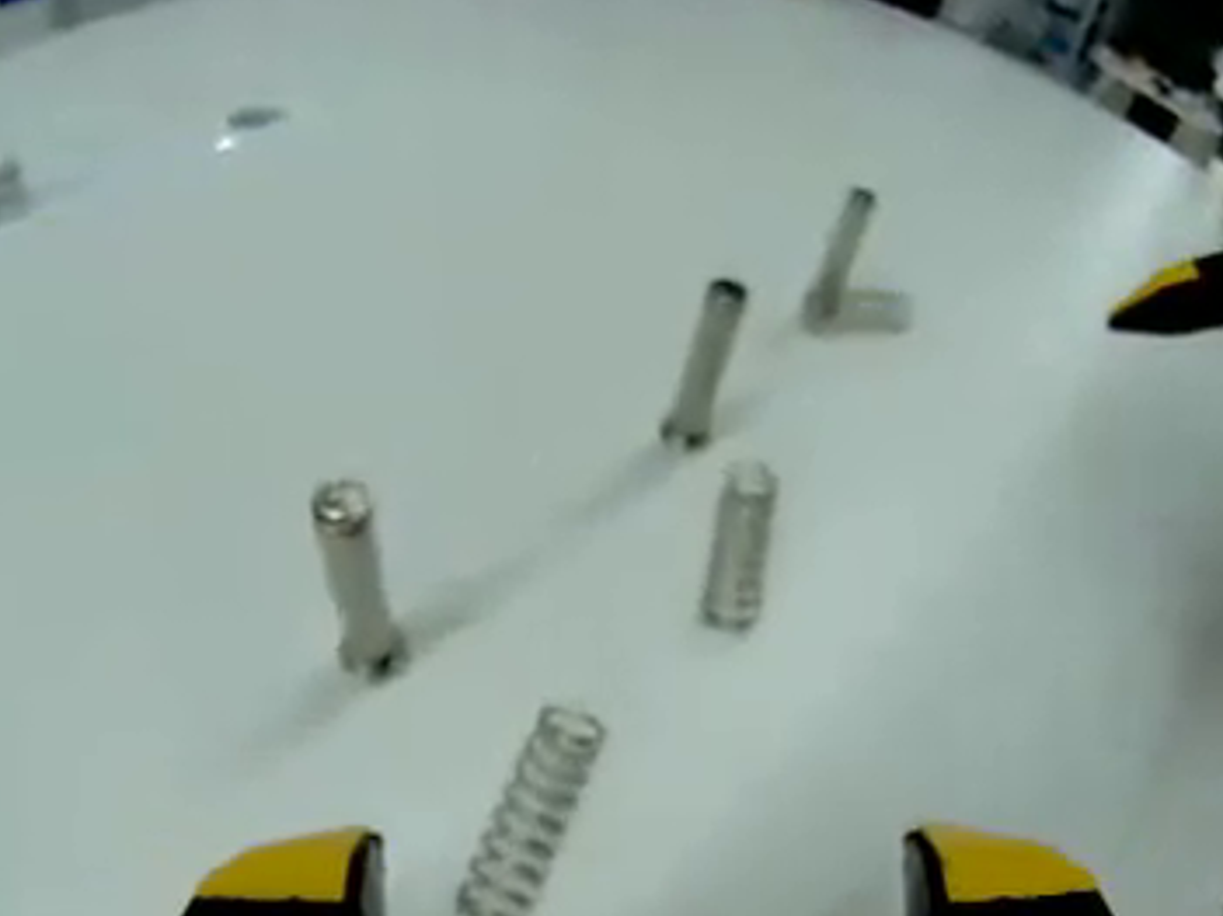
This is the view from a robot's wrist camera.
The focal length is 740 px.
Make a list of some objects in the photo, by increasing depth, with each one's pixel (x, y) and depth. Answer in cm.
metal bolt: [371, 646]; 15.9 cm
metal spring: [733, 597]; 19.4 cm
metal bolt: [688, 426]; 23.3 cm
metal bolt: [827, 297]; 30.6 cm

